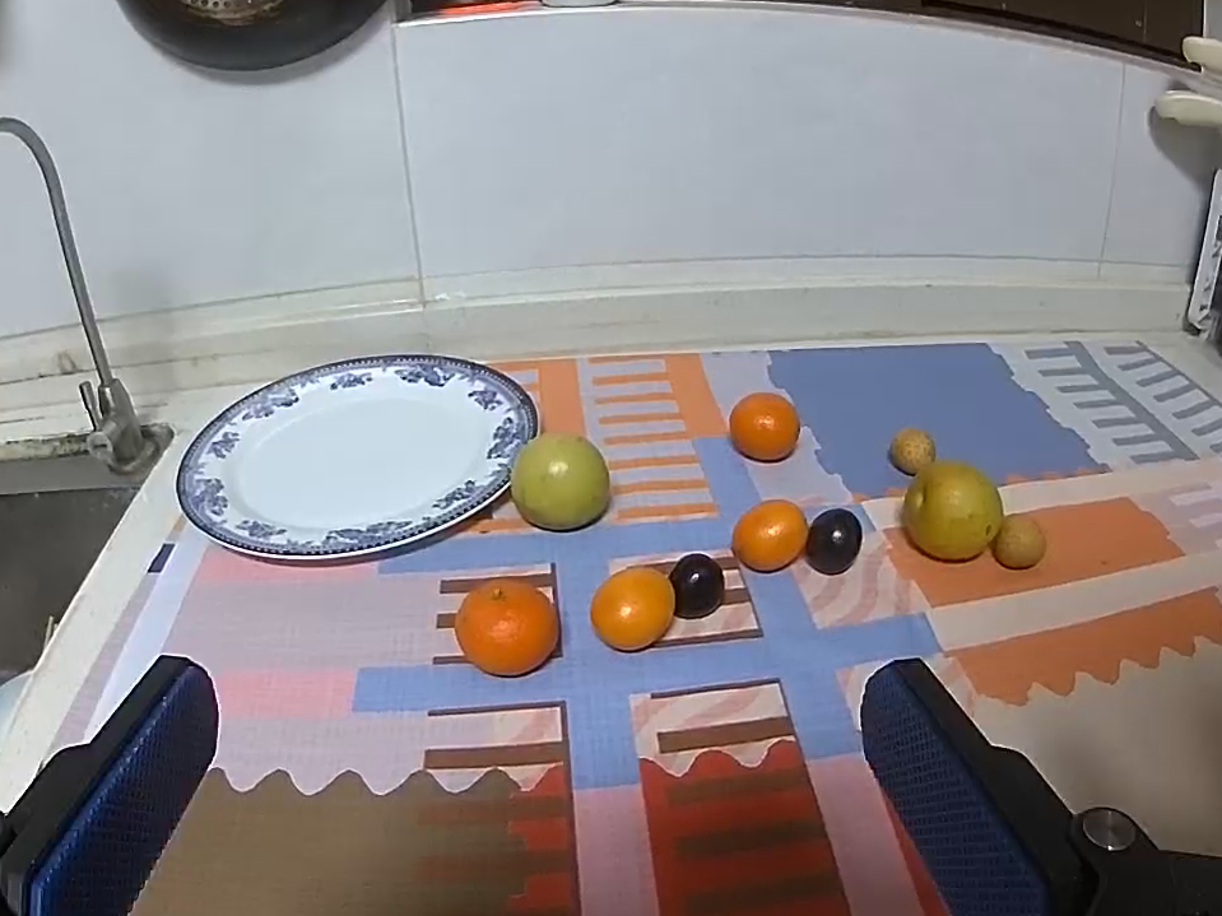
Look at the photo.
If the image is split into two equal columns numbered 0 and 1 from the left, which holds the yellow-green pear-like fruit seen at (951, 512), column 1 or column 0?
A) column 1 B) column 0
A)
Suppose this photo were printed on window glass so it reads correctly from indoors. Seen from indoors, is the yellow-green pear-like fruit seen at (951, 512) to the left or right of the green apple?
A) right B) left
A)
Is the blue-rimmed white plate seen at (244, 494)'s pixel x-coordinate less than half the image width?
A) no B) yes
B)
